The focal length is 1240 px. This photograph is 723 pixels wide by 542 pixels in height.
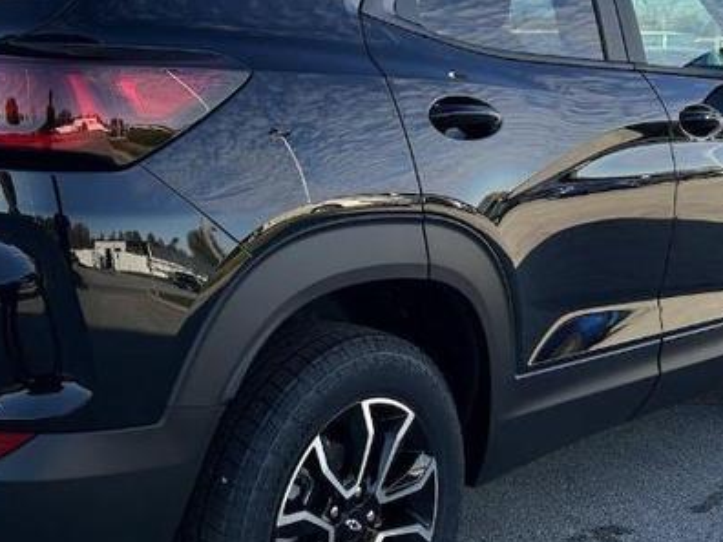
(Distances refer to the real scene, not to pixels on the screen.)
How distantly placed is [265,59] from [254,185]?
26 cm

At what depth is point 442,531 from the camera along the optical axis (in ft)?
9.25

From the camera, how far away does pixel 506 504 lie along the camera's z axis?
384cm

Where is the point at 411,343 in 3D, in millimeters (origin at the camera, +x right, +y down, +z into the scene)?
(108, 159, 2706)

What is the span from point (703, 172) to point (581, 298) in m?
0.69

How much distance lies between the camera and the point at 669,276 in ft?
11.5

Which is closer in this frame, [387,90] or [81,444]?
[81,444]

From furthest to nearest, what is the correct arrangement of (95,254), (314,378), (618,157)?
(618,157) > (314,378) > (95,254)

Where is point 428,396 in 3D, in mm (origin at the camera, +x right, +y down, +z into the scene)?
(143, 273, 2694)

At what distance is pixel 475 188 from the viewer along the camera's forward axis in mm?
2740

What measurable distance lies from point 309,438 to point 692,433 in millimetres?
2559

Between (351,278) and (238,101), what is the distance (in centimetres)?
44

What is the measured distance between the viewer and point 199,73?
2.21 metres

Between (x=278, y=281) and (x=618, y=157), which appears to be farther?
(x=618, y=157)

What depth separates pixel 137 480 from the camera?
2163 mm

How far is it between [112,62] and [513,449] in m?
1.48

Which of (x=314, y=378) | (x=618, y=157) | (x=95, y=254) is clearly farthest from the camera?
(x=618, y=157)

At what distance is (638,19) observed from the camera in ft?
11.5

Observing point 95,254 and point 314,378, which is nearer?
point 95,254

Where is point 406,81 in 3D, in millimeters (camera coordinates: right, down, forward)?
(93, -399, 2609)

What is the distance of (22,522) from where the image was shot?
2.08 meters

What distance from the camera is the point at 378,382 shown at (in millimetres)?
2557

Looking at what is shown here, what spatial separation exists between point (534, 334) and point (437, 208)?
0.54 m
